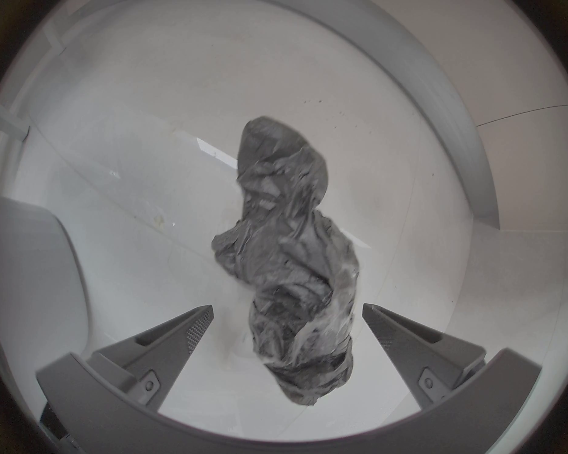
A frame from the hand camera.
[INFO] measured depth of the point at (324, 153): 0.16m.
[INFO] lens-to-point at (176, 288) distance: 0.12m.
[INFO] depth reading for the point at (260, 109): 0.14m.
